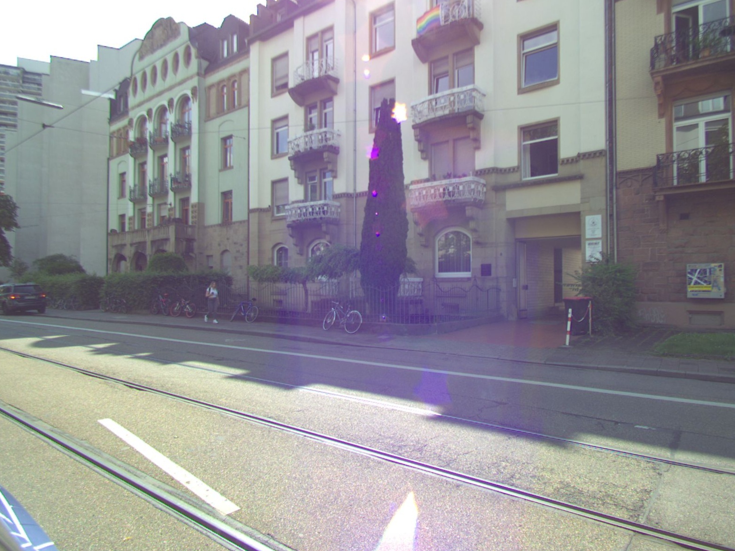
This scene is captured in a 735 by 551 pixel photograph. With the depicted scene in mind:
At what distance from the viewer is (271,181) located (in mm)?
27098

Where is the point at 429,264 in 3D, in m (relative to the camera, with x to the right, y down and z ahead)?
(2.63, -0.46, 19.74)

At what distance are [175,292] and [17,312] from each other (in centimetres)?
976

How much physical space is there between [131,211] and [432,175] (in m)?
28.2

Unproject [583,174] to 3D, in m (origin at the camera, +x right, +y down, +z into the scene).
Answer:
(7.48, -3.40, 15.96)

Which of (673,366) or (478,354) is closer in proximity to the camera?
(673,366)

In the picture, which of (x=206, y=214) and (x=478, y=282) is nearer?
(x=478, y=282)

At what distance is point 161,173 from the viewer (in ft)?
115

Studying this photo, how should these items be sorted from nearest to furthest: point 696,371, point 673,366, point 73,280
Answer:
point 696,371
point 673,366
point 73,280

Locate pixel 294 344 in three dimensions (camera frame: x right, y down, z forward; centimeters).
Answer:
(-204, 187, 1311)

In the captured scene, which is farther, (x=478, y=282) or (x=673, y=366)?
(x=478, y=282)

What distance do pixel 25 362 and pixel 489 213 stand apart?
15.0m

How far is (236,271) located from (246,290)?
148cm

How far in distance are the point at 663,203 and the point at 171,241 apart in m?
26.8

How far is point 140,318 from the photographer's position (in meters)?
22.4

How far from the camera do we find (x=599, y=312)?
1295 centimetres

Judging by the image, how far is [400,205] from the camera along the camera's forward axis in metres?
15.1

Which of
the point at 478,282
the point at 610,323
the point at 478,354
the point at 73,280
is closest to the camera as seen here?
the point at 478,354

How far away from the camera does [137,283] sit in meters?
23.9

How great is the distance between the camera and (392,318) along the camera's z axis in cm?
1531

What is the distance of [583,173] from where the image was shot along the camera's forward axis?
16.0m

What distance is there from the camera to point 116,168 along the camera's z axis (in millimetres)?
39925

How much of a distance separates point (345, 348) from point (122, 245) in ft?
93.5
